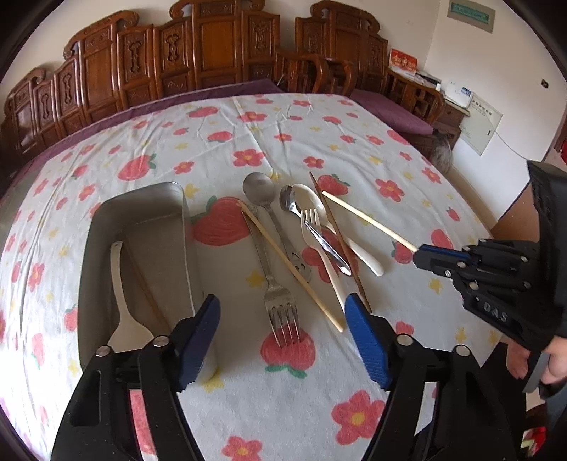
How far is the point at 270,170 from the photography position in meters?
0.326

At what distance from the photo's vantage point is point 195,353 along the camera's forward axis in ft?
0.247

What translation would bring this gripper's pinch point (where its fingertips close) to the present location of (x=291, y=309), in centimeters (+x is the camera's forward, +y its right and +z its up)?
(6.8, 0.8, -2.9)

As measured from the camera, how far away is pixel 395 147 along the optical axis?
0.435 meters

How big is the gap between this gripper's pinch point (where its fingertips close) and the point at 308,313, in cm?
8.7

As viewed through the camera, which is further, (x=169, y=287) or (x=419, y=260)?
(x=169, y=287)

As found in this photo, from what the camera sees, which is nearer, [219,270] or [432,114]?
[219,270]

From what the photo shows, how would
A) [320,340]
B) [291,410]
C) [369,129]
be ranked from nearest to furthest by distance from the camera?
[291,410] → [320,340] → [369,129]

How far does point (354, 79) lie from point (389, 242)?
29.24 inches

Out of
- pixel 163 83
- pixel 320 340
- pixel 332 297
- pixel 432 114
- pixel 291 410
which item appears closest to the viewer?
pixel 291 410

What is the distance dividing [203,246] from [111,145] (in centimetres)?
42.4

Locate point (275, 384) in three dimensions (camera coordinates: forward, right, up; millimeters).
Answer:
(163, -7, -126)

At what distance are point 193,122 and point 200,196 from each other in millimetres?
269

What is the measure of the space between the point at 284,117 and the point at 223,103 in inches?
7.64

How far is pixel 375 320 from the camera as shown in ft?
0.281

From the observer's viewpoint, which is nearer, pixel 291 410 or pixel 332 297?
pixel 291 410

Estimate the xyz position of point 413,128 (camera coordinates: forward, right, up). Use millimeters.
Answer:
(849, 657, 570)

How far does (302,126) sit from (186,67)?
95.1cm

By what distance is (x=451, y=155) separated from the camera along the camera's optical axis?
4.219 feet

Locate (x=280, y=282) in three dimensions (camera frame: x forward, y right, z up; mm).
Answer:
(222, -3, -42)

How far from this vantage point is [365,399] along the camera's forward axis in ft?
0.511

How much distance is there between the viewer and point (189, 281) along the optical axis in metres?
0.155

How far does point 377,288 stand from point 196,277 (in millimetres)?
191

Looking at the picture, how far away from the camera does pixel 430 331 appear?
0.645ft

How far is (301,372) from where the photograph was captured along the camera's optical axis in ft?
0.560

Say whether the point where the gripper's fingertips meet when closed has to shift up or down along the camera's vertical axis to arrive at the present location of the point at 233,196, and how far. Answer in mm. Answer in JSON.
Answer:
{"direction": "up", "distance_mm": 96}

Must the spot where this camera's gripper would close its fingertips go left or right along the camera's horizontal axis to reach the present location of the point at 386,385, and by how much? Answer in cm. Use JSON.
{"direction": "right", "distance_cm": 3.8}
